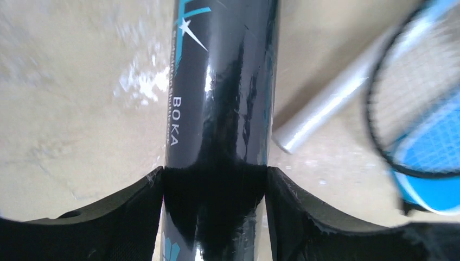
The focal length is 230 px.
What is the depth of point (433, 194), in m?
0.24
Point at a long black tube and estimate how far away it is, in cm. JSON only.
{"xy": [225, 29], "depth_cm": 11.3}
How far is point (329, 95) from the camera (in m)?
0.22
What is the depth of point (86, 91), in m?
0.26
